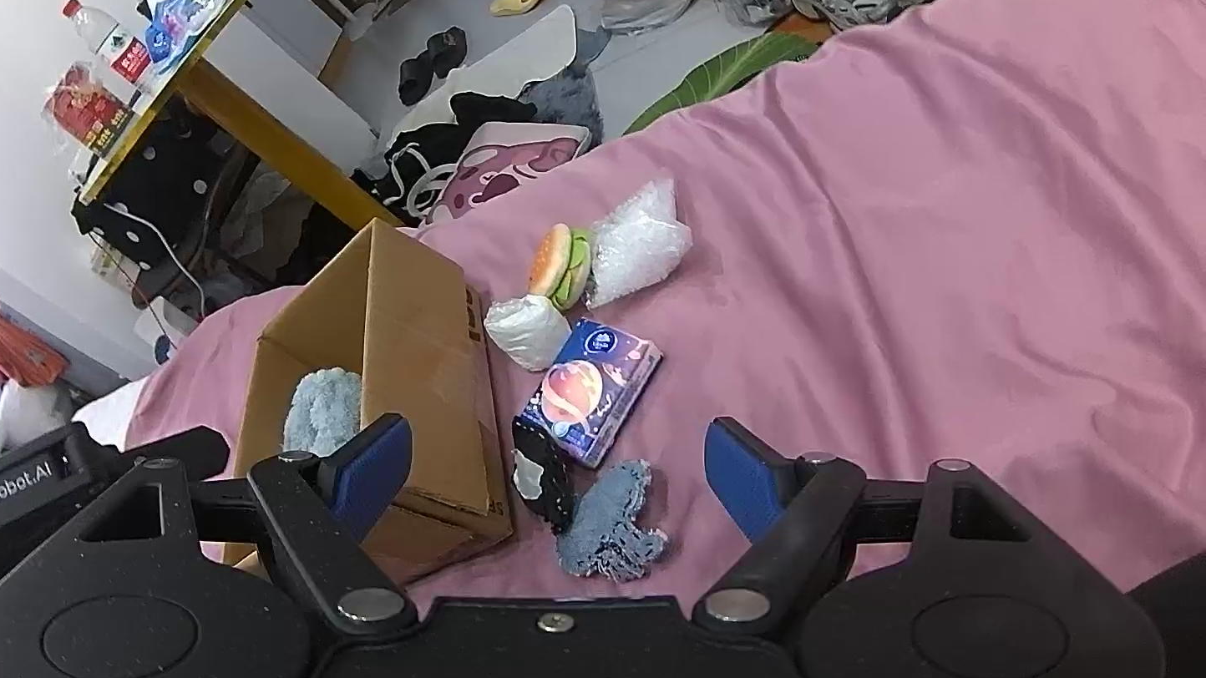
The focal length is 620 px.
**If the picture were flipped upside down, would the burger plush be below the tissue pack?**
yes

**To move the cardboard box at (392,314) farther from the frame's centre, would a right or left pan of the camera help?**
right

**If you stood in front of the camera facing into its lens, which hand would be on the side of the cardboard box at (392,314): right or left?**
right

